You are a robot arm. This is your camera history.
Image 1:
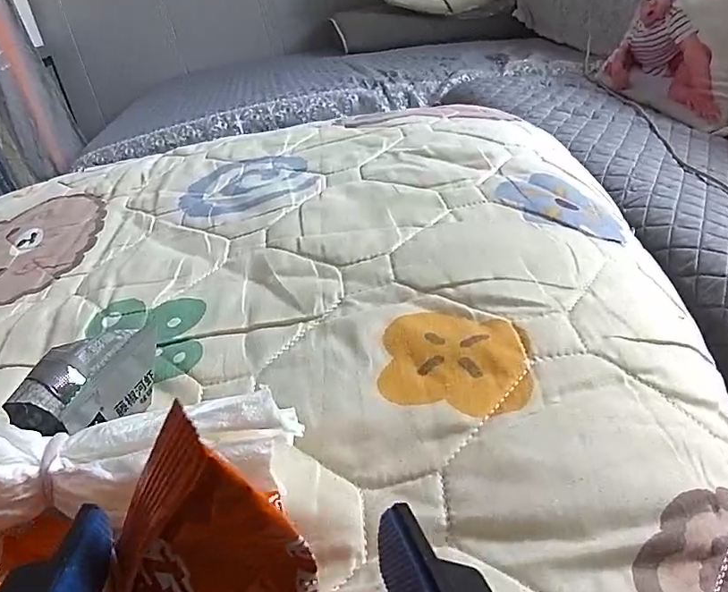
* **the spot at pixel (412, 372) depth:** 8 inches
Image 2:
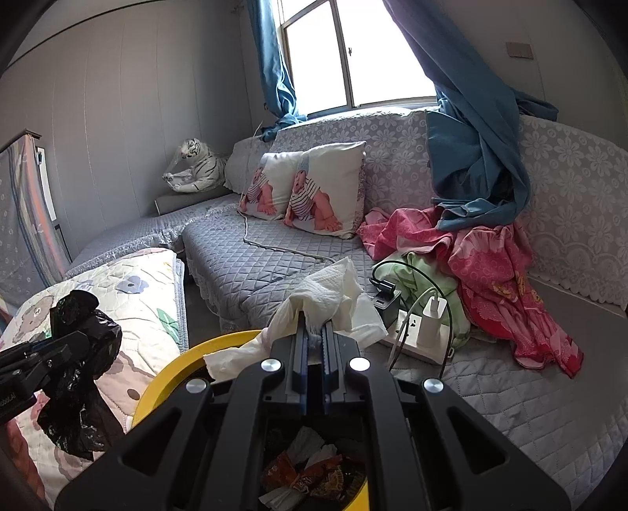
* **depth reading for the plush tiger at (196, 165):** 75 inches
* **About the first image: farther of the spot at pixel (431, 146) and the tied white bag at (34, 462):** the spot at pixel (431, 146)
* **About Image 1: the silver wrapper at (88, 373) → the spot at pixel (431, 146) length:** 12 inches
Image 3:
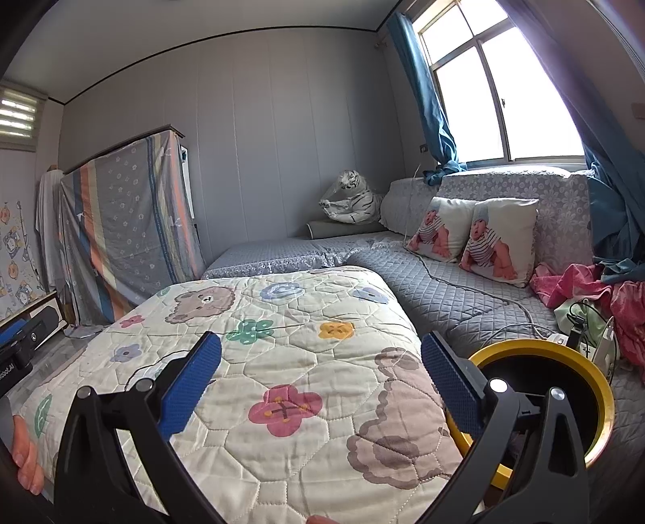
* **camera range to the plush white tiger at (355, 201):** 89 inches
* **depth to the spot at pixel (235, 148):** 86 inches
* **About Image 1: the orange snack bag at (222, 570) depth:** 4 inches
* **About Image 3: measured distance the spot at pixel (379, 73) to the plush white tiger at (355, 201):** 67 inches
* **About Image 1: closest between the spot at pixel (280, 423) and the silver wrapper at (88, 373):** the spot at pixel (280, 423)
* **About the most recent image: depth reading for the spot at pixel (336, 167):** 95 inches
